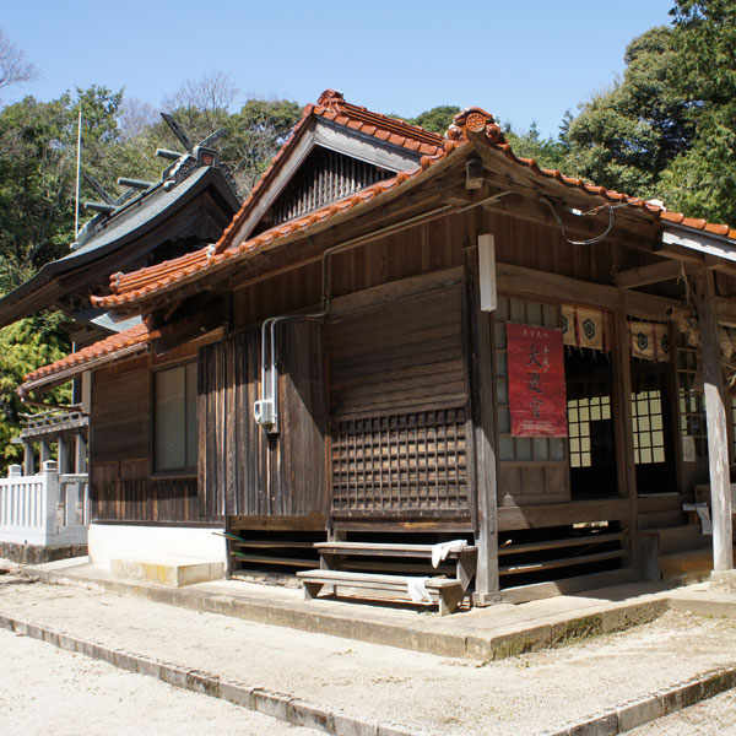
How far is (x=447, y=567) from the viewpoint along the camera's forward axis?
7.23 m

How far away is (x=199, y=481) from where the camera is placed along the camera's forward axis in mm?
9633

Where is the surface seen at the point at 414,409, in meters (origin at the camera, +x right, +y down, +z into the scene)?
(0.44, 0.40, 7.55)

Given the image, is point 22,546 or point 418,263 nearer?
point 418,263

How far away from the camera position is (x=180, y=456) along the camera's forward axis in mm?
11266

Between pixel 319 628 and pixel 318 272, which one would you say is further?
pixel 318 272

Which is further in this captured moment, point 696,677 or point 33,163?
point 33,163

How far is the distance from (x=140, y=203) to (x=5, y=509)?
7187 mm

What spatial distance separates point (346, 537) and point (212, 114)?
3779 centimetres

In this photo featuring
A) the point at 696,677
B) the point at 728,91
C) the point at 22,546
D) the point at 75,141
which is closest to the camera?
the point at 696,677

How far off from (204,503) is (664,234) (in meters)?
6.03

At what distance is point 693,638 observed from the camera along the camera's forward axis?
6156mm

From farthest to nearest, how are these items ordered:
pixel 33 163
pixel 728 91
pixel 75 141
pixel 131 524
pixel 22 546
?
1. pixel 75 141
2. pixel 33 163
3. pixel 728 91
4. pixel 22 546
5. pixel 131 524

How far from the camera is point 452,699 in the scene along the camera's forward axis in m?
4.79

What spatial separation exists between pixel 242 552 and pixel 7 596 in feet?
11.2

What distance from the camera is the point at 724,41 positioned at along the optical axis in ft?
67.8

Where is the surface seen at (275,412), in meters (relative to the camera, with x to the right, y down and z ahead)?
(-1.00, 0.49, 8.48)

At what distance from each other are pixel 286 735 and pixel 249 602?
11.7ft

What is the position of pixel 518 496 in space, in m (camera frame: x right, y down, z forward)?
(1.38, 1.18, 7.19)

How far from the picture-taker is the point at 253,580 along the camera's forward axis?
9.67 metres

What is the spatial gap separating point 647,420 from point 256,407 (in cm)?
531

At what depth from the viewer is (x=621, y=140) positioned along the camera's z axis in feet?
101

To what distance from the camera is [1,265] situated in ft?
108
